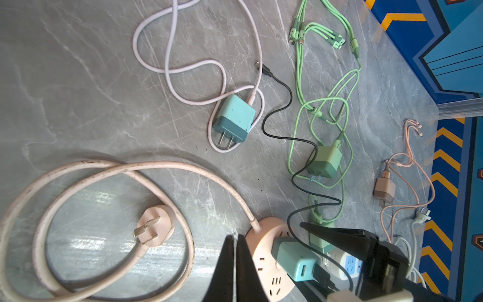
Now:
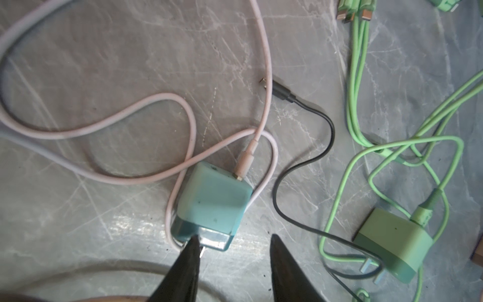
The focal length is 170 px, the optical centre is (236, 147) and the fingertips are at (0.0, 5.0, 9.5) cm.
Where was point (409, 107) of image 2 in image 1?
[326, 92]
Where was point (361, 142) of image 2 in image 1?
[304, 104]
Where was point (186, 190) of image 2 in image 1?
[224, 106]
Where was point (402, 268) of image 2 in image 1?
[328, 166]
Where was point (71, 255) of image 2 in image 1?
[155, 141]
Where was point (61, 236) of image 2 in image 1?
[152, 128]
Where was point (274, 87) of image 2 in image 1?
[263, 66]
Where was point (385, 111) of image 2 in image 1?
[315, 92]
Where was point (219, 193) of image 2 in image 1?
[241, 108]
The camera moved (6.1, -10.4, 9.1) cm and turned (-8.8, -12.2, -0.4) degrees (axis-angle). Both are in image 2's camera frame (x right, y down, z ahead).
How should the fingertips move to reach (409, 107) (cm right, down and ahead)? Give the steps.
Same point in image 1: (326, 92)
Lens distortion: small, but non-square pixels can throw off triangulation
Estimated depth ≈ 17.2 cm
Right of the camera ≈ 17.6 cm
Down from the camera ≈ -3.8 cm
Offset = (right, down, depth) - fingertips = (17.6, -3.8, 17.2) - (0.0, 5.0, 9.5) = (17.6, -8.8, 7.7) cm
Would the fingertips close on that exact spot? no
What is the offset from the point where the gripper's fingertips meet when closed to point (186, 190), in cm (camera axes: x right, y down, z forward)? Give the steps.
Same point in image 1: (224, 106)
Lens distortion: small
Corrected for the turn = (224, 106) rotated by (8.8, 12.2, 0.4) degrees = (261, 77)
Parallax in y = 77 - 190 = -113 px
Pixels from centre = 77 - 147 = -70 px
Depth = (focal length * move down - pixels from centre * move ahead) / parallax = (170 * (-10.4) - (-70) * 9.1) / (-113) = (-1768 - (-637)) / (-113) = -1131 / (-113) = 10.0 cm
Right of the camera = (x - centre x) * depth / focal length = (186 - 236) * 10.0 / 170 = -2.9 cm
Down from the camera = (y - centre y) * depth / focal length = (190 - 147) * 10.0 / 170 = 2.5 cm
Offset = (right, down, depth) - fingertips = (-2.9, 2.5, 10.0) - (0.0, 5.0, 9.5) = (-2.9, -2.5, 0.5) cm
Would the fingertips close on that exact spot? no
